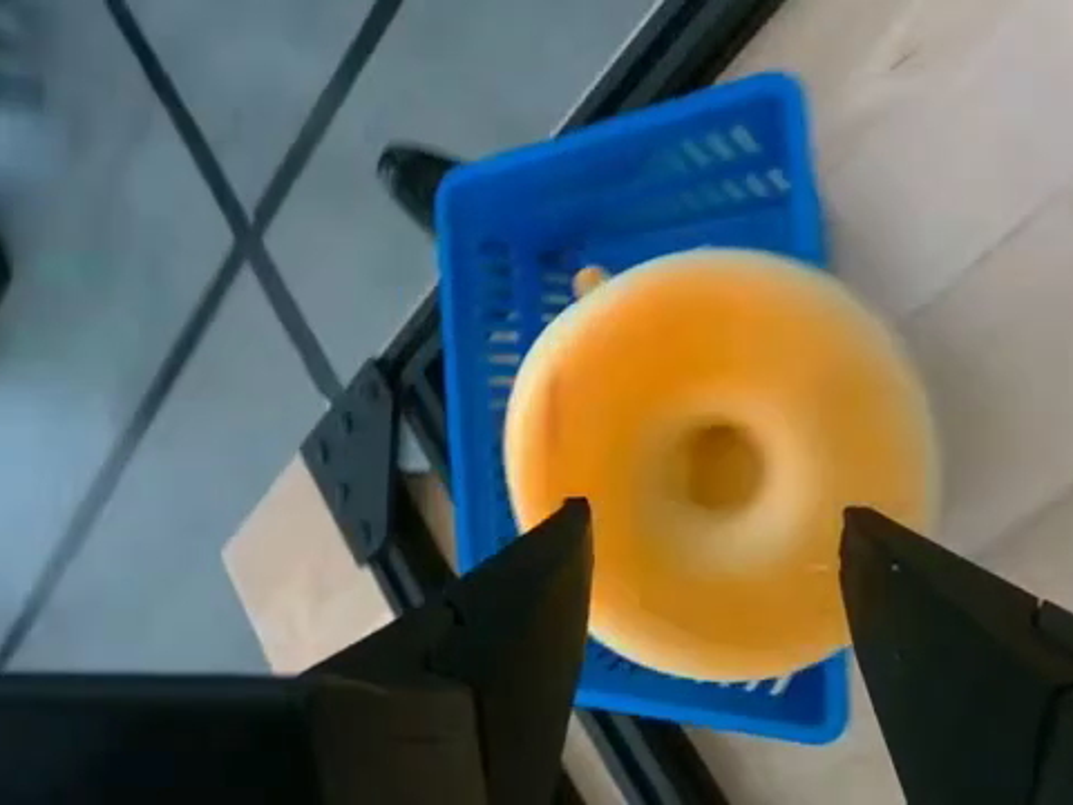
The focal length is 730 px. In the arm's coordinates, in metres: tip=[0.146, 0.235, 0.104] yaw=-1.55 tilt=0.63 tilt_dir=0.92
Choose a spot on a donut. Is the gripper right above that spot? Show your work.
Donut: at (716, 410)
Spot straight below the gripper: (776, 516)
Gap right in the picture ~ -0.010 m
Gap up in the picture ~ 0.019 m
Picture right, in the arm's axes = (cos(yaw), sin(yaw)) = (cos(-1.55), sin(-1.55)) = (0.021, -1.000)
Picture up, in the arm's axes = (-sin(yaw), cos(yaw)) = (1.000, 0.021)
Move = gap right * picture right + gap up * picture up = -0.010 * (0.021, -1.000) + 0.019 * (1.000, 0.021) = (0.019, 0.010) m
New position = tip + move = (0.146, 0.235) + (0.019, 0.010) = (0.165, 0.245) m
Distance to move = sqrt(0.019**2 + 0.010**2) = 0.021 m
Lined up (within 0.02 m)? 0.021 >= 0.02, so no
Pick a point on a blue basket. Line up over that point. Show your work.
Blue basket: at (680, 177)
Spot straight below the gripper: (776, 516)
Gap right in the picture ~ -0.045 m
Gap up in the picture ~ 0.086 m
Picture right, in the arm's axes = (cos(yaw), sin(yaw)) = (cos(-1.55), sin(-1.55)) = (0.021, -1.000)
Picture up, in the arm's axes = (-sin(yaw), cos(yaw)) = (1.000, 0.021)
Move = gap right * picture right + gap up * picture up = -0.045 * (0.021, -1.000) + 0.086 * (1.000, 0.021) = (0.085, 0.047) m
New position = tip + move = (0.146, 0.235) + (0.085, 0.047) = (0.231, 0.282) m
Distance to move = sqrt(0.085**2 + 0.047**2) = 0.097 m
Lined up already (within 0.02 m)? 0.097 >= 0.02, so no
